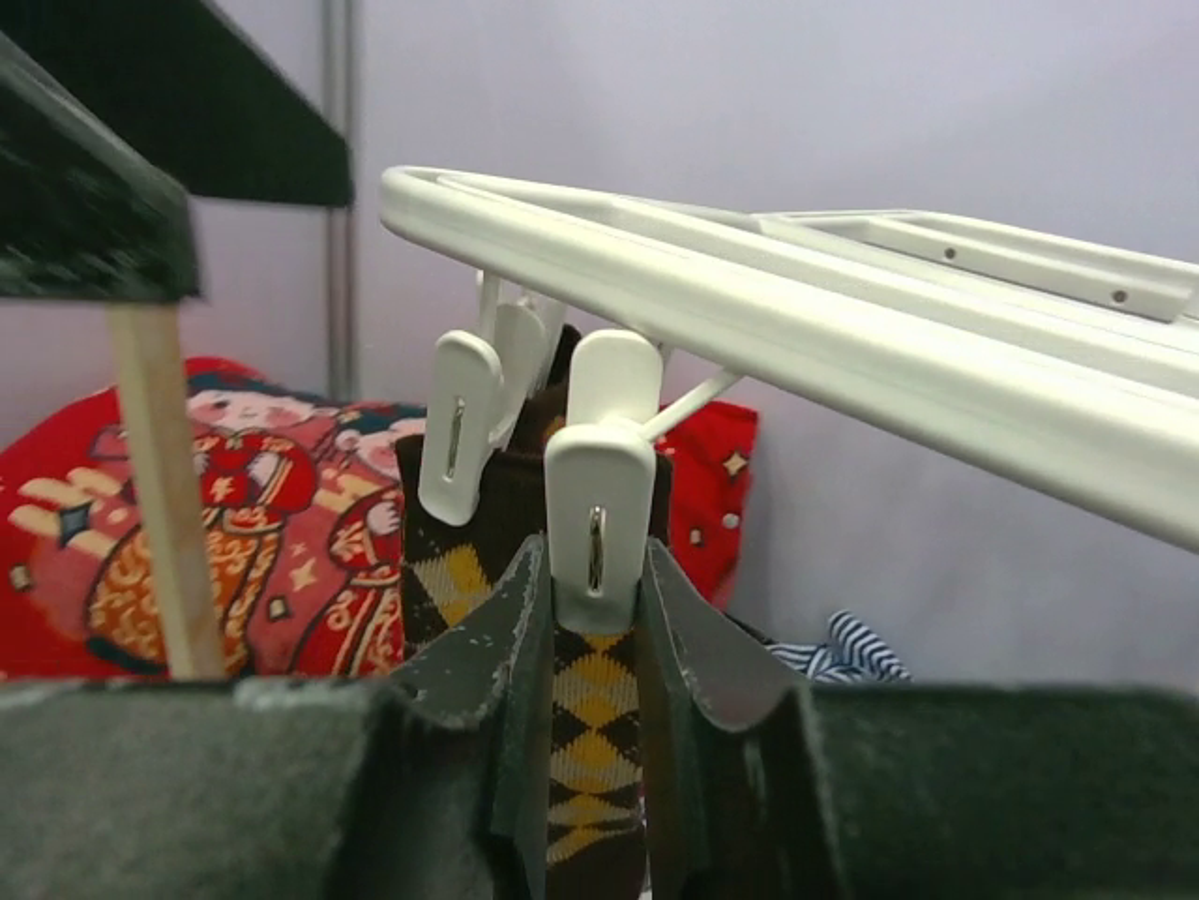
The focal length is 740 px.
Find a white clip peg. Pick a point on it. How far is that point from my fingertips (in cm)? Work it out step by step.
Where the fingertips would meet: at (598, 553), depth ≈ 14.9 cm
White clip peg: at (602, 467), depth ≈ 11.7 cm
Forward = object depth − fingertip depth = 11.7 − 14.9 = -3.2 cm
Right of the fingertips ≈ 0.1 cm
Down from the fingertips ≈ -1.8 cm
Straight-line distance = √(forward² + right² + down²) = √((-3.2)² + 0.1² + (-1.8)²) = 3.7 cm
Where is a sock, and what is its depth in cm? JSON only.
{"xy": [452, 570], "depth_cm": 18.1}
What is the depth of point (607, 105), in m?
0.64
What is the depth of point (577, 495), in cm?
11.9
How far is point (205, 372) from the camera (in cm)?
69.7
